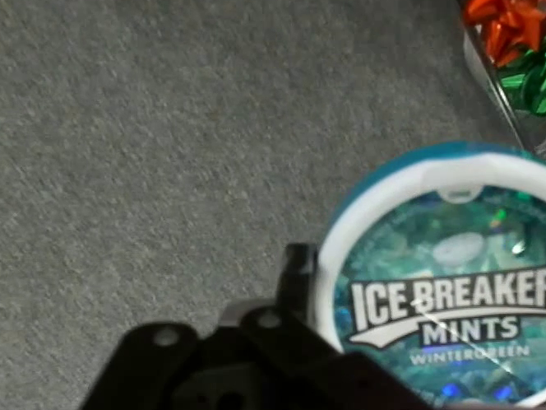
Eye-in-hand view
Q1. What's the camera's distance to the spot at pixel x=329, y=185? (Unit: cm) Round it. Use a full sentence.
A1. Seen from the camera, the spot at pixel x=329, y=185 lies at a depth of 32 centimeters.

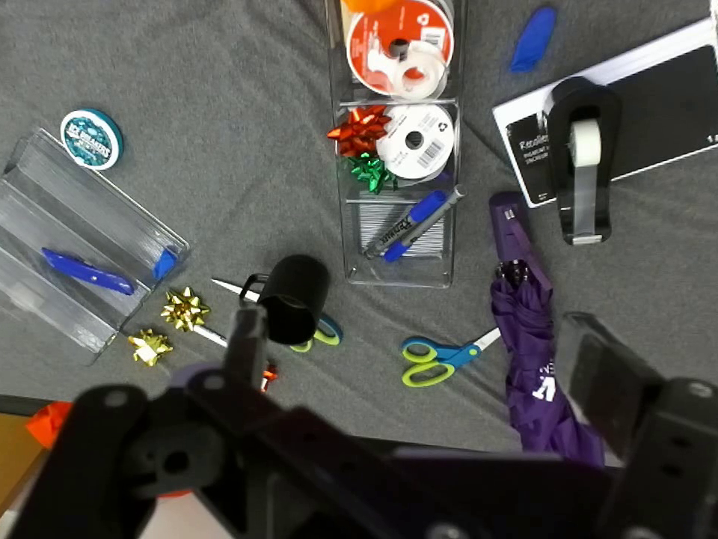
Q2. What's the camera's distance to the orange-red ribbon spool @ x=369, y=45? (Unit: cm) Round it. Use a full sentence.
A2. Seen from the camera, the orange-red ribbon spool @ x=369, y=45 lies at a depth of 52 centimeters.

